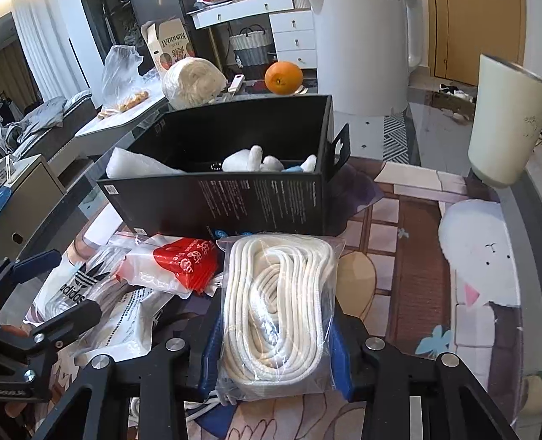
point (208, 73) depth (from camera) = 450 mm
farther-by point (188, 60) vs the big black box near (237, 202) = 270 mm
nearest to cam (point (155, 205)|point (88, 148)) = Point (155, 205)
point (90, 195) camera distance = 323 mm
